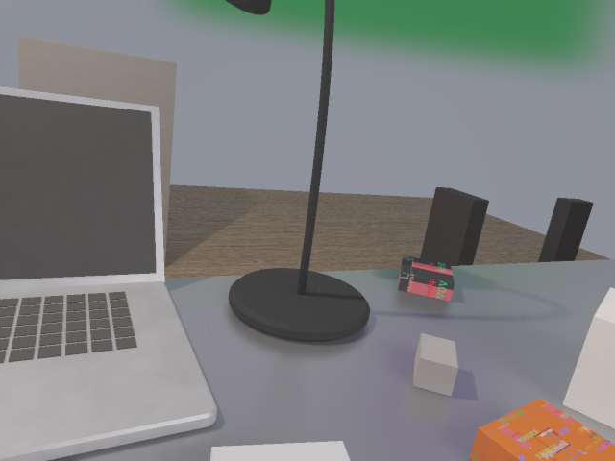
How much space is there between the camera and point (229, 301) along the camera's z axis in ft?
1.64

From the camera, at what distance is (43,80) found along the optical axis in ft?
6.83

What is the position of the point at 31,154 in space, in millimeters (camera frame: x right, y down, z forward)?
(-295, -81, 481)

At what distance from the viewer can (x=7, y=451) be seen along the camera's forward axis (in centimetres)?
26.5

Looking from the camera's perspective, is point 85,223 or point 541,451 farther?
point 85,223

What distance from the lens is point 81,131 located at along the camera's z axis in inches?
20.00

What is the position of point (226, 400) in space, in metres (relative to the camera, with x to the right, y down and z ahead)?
(-0.064, 0.134, 0.353)

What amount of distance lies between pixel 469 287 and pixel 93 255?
0.52 m

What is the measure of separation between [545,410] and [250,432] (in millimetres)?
231

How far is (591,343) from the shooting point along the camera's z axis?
0.39 m

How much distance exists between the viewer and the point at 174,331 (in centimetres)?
41.7

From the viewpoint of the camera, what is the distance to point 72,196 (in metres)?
0.49

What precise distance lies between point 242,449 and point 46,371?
18.4 cm

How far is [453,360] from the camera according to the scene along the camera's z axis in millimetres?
398

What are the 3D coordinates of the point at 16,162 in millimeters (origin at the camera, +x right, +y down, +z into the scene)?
(-306, -71, 473)

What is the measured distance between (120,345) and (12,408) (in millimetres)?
94

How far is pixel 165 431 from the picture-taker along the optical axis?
0.31 meters

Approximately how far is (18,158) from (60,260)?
0.381 ft

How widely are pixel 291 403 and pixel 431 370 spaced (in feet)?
0.43
